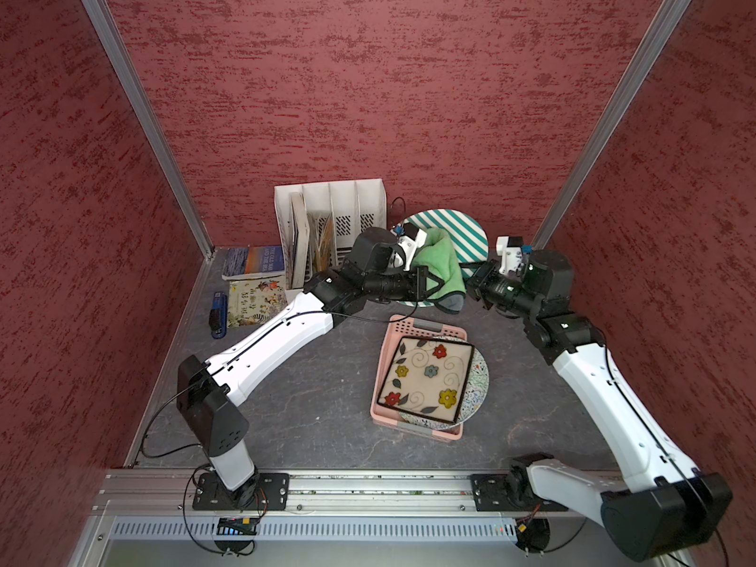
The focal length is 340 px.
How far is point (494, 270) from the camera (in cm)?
63.0
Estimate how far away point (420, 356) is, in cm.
92.8
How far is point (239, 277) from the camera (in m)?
1.146
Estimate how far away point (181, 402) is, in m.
0.478
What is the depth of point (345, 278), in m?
0.557
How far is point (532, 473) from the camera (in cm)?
63.5
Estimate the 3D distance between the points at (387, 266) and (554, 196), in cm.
81.0
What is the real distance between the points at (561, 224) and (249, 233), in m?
1.062
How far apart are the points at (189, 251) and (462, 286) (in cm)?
91.7
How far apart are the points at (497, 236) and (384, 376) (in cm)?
46.5
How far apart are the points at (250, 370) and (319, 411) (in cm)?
47.5
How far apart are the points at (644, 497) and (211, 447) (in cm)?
52.0
